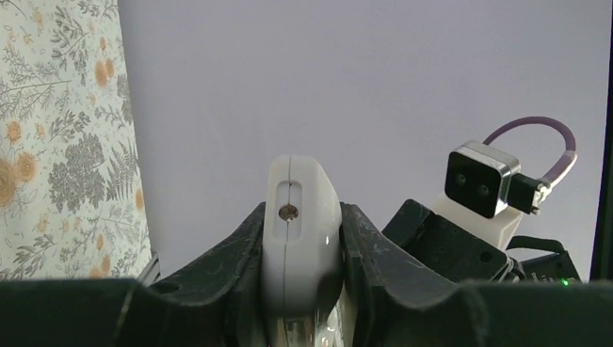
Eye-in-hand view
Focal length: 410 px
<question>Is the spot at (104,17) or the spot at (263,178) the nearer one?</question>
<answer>spot at (104,17)</answer>
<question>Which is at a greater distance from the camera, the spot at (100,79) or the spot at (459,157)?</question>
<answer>spot at (100,79)</answer>
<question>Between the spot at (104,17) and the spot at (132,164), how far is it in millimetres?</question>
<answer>247</answer>
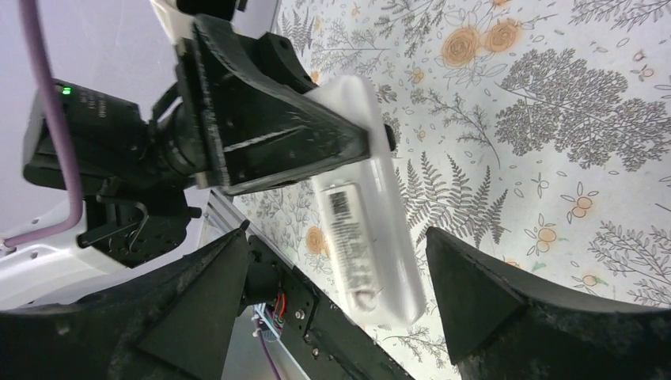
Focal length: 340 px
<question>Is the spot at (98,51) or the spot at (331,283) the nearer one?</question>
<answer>spot at (331,283)</answer>
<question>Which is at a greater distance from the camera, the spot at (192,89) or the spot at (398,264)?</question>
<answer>spot at (192,89)</answer>
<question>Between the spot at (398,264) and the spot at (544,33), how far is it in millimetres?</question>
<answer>252</answer>
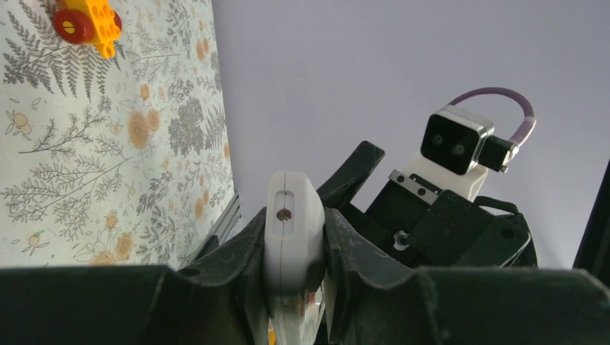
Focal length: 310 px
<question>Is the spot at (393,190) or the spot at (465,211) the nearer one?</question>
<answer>spot at (465,211)</answer>
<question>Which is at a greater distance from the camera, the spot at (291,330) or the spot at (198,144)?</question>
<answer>spot at (198,144)</answer>
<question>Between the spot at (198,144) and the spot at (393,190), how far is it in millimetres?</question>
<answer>428</answer>
